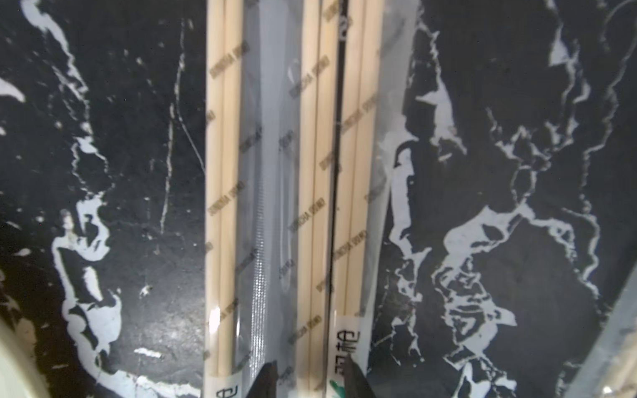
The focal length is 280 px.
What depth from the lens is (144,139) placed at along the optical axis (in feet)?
0.29

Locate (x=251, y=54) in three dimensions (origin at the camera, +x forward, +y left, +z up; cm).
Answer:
(8.2, 1.9, 3.8)

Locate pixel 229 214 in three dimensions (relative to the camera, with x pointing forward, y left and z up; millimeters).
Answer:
(89, 29, -5)

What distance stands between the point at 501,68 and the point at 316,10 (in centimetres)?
5.6

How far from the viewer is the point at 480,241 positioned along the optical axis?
9.3 cm

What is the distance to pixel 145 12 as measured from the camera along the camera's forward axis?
0.272ft

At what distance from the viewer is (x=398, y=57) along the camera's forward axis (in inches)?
3.34

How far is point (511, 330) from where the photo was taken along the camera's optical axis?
98 mm

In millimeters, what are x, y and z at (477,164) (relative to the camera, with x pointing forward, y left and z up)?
(89, -50, 10)

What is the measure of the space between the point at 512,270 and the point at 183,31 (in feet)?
0.41

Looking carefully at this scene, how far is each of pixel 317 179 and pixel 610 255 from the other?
0.10m

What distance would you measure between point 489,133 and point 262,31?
0.07 metres

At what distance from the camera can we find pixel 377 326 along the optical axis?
0.319 ft

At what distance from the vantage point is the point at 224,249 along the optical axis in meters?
0.09

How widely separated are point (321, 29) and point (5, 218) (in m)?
0.12

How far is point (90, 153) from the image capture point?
88 mm

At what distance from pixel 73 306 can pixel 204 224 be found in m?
0.06

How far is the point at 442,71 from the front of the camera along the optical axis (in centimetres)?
8.6
